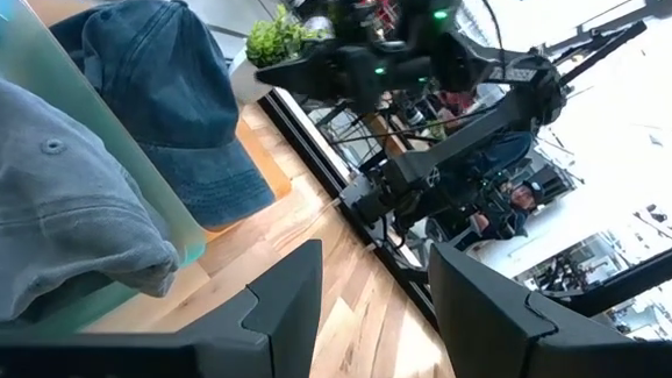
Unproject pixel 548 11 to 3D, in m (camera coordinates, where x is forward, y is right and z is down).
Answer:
(3.714, 2.137, -1.791)

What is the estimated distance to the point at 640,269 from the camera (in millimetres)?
605

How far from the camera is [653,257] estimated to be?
0.614 meters

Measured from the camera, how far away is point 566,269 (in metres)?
5.007

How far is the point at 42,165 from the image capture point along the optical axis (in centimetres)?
17.2

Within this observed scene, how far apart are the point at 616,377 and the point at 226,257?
39.9cm

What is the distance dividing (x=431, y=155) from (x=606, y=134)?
194.33 inches

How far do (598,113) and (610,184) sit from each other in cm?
90.7

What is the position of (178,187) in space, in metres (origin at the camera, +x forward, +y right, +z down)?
(0.353, -0.146, -0.001)

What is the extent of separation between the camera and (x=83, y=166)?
175 millimetres

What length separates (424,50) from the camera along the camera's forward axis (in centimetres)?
42.0

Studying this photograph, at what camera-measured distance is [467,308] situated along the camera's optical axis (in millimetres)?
79

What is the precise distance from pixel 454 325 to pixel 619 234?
18.836ft

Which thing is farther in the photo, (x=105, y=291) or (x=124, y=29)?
(x=124, y=29)

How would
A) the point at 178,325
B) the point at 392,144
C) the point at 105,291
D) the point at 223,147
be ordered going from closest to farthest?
the point at 105,291 < the point at 178,325 < the point at 223,147 < the point at 392,144

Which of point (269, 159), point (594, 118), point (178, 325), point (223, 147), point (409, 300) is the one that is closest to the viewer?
point (178, 325)

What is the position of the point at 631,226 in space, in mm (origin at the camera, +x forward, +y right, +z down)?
(4543, 3713, 465)

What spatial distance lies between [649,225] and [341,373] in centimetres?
560.6

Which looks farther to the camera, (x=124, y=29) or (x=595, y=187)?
(x=595, y=187)

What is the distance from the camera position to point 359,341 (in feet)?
1.673

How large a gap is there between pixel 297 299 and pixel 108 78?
0.324 m

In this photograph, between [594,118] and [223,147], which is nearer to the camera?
[223,147]

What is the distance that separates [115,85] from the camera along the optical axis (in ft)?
1.036
